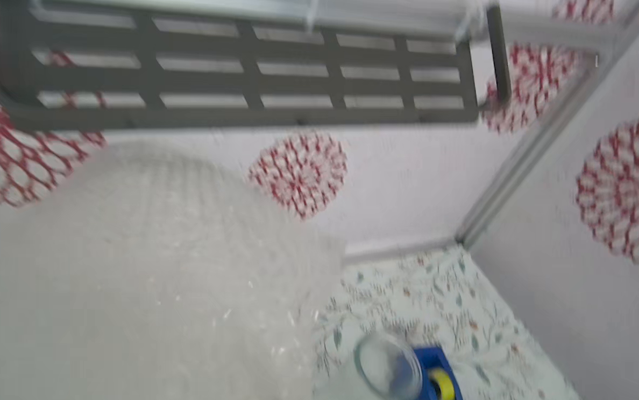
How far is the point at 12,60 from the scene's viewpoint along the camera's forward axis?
24.2 centimetres

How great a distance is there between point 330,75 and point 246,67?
8.6cm

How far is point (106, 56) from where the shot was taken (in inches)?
10.78

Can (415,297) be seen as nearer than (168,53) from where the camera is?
No

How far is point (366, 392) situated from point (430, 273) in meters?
0.404

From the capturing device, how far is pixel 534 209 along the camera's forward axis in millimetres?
747

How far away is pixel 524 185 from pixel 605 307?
0.243 metres

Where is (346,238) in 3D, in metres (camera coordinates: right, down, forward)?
(0.044, 0.069, 0.664)

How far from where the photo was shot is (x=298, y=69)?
1.175 ft

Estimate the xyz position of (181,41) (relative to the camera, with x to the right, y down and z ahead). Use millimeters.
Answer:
(-115, -121, 299)

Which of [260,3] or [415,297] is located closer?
[260,3]

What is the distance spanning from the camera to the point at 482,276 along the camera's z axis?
748 mm

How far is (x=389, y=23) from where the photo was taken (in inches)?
15.05

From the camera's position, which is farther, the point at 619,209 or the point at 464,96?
the point at 619,209

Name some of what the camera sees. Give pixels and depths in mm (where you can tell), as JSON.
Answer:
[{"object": "bubble wrap", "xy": [102, 332]}, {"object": "grey shelf", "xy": [242, 74], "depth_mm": 324}]

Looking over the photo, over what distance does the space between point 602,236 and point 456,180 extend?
25.4cm

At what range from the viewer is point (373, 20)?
373 mm

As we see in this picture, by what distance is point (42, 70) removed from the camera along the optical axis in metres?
0.250
